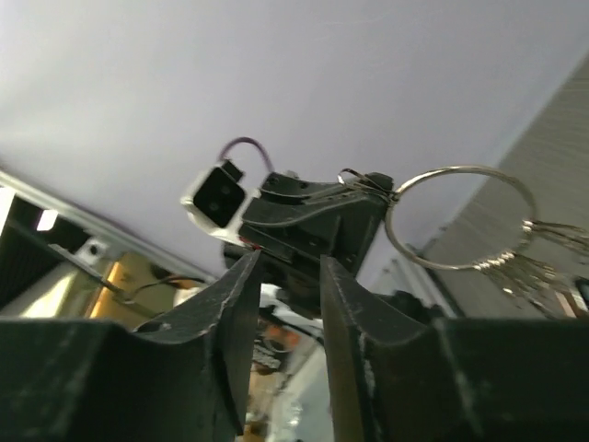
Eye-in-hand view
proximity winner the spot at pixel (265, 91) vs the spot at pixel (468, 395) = the spot at pixel (468, 395)
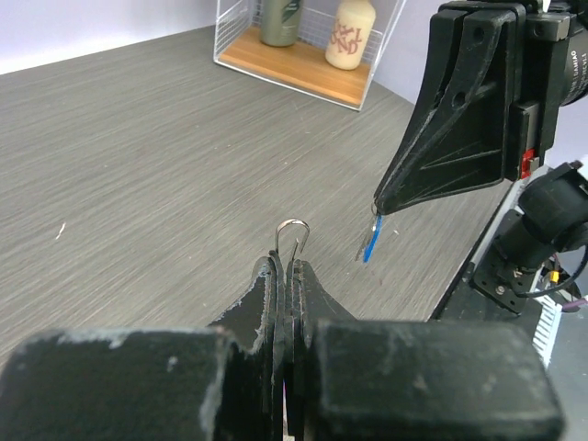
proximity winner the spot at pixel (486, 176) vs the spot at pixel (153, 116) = the spot at pixel (486, 176)
